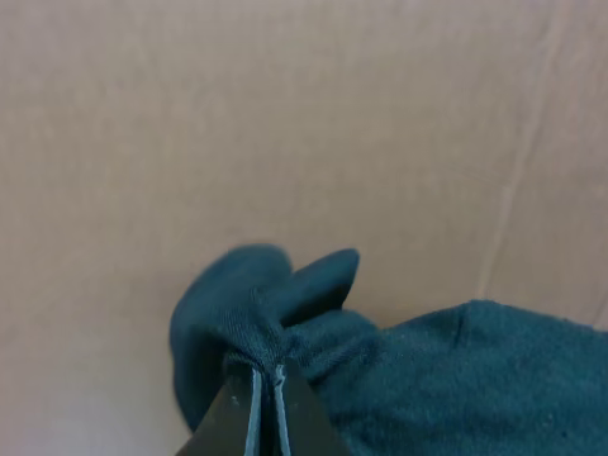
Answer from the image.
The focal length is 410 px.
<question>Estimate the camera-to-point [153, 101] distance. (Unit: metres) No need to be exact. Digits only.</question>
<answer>0.23</answer>
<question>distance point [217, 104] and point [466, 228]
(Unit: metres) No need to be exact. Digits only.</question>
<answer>0.21</answer>
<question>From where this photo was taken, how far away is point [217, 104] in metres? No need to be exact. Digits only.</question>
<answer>0.24</answer>
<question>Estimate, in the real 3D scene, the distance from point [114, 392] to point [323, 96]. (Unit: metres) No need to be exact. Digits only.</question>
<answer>0.31</answer>
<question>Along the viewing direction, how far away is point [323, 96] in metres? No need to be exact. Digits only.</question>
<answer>0.25</answer>
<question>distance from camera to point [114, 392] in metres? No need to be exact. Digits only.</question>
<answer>0.36</answer>
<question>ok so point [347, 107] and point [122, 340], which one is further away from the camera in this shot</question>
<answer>point [122, 340]</answer>
